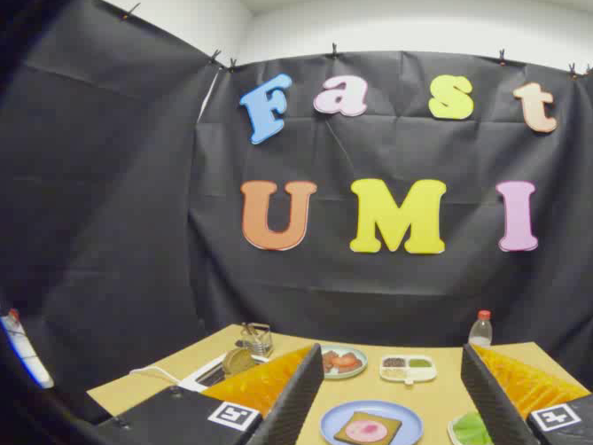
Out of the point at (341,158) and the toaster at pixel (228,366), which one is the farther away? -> the point at (341,158)
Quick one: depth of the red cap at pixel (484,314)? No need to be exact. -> 55 cm
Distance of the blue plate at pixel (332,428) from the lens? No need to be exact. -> 42 cm
